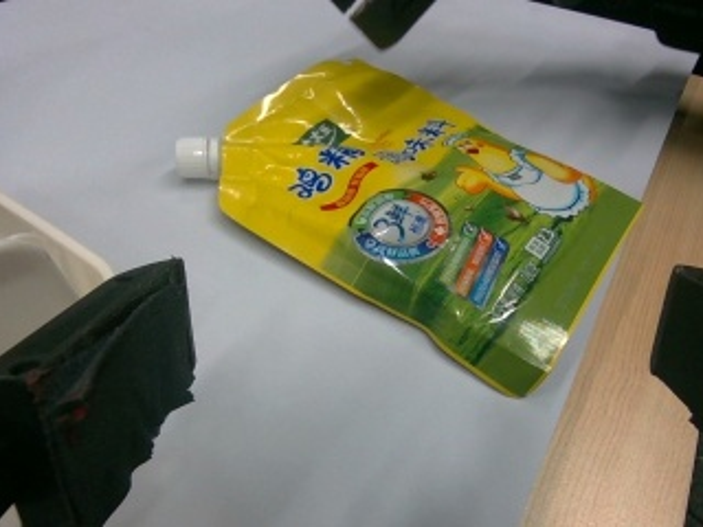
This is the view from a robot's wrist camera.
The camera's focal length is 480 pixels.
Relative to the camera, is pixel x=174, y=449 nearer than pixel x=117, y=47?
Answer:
yes
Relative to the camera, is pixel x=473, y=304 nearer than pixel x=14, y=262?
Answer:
no
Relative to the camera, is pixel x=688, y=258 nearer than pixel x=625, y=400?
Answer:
no
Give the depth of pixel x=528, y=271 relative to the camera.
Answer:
18.1 centimeters
